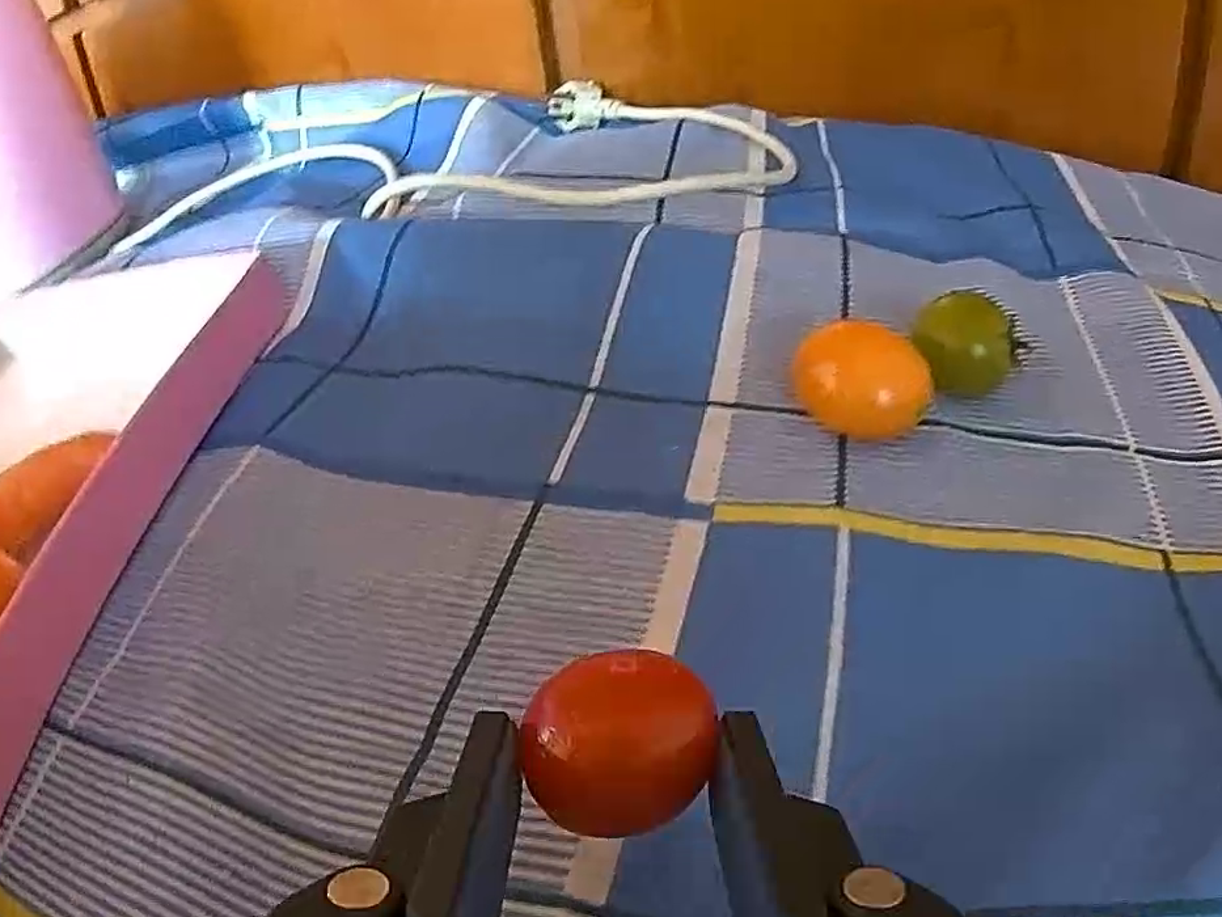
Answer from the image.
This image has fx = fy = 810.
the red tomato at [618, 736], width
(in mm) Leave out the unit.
28
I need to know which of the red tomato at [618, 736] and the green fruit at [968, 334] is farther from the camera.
green fruit
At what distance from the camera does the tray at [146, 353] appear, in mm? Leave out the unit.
282
